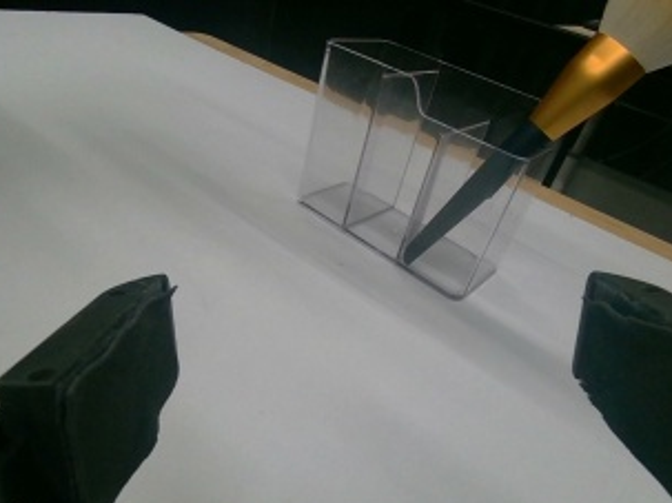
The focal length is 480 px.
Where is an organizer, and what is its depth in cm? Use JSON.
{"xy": [415, 118], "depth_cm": 24.0}
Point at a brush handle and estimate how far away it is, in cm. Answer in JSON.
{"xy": [526, 140], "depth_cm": 23.4}
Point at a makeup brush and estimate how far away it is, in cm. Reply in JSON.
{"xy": [657, 32], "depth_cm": 19.5}
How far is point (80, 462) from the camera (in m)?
0.061
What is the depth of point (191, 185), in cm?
30.5
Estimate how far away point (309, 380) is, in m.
0.199
